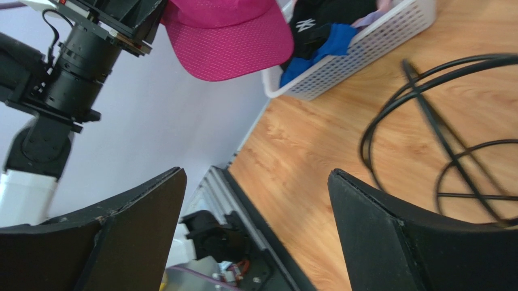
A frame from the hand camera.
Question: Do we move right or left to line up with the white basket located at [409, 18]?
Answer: right

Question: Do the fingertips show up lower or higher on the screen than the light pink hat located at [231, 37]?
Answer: lower

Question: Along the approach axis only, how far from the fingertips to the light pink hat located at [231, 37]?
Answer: about 25.2 centimetres

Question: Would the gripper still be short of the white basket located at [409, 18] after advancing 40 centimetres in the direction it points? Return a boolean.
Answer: false

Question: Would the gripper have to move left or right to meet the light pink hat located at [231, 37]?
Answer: left

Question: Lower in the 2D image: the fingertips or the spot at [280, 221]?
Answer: the spot at [280, 221]

